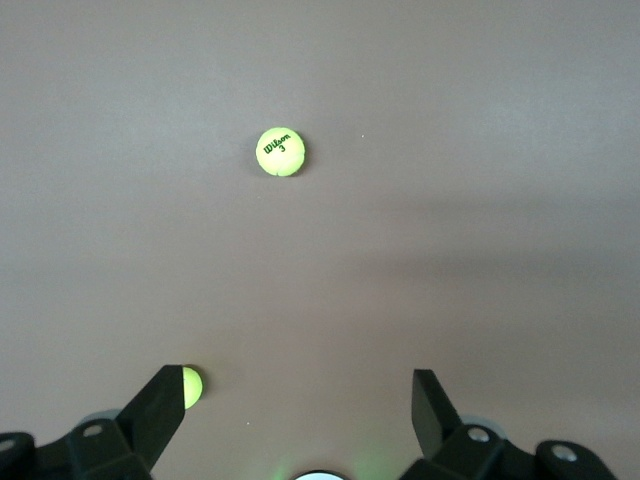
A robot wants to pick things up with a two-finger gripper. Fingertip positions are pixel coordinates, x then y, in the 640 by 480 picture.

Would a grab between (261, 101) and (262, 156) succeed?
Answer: No

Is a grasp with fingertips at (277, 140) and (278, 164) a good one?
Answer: No

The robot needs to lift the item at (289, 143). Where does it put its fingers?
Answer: [[276, 182], [285, 121]]

